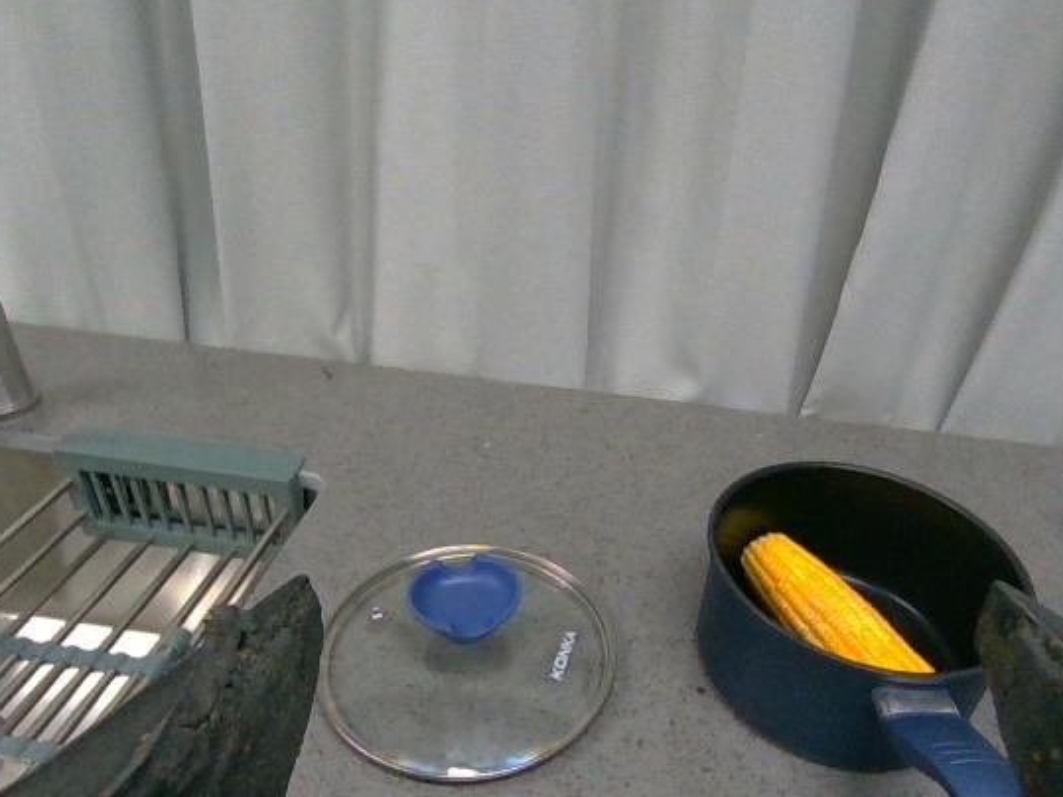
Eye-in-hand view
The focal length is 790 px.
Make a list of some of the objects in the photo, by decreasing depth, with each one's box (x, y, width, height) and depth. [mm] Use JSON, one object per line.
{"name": "dark blue pot", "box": [696, 462, 335, 309], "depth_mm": 476}
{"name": "glass pot lid", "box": [319, 544, 298, 239], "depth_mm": 449}
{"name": "yellow corn cob", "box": [742, 533, 193, 140], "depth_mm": 434}

